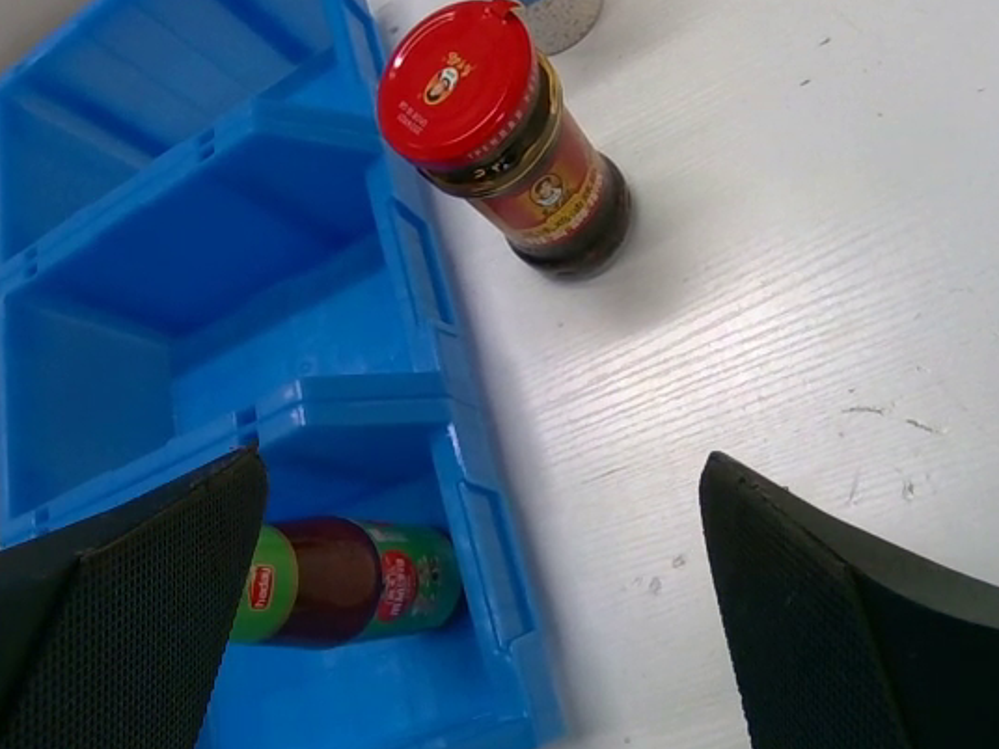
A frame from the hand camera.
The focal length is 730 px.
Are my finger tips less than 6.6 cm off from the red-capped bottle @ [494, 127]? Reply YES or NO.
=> NO
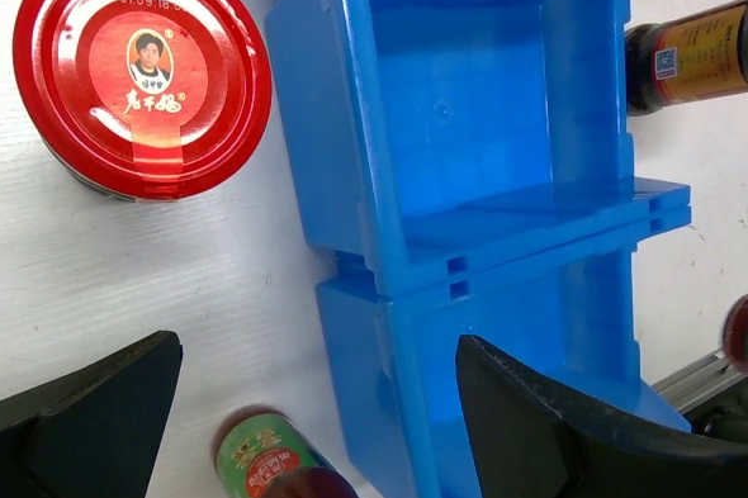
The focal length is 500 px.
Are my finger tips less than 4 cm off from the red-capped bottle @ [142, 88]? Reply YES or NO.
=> NO
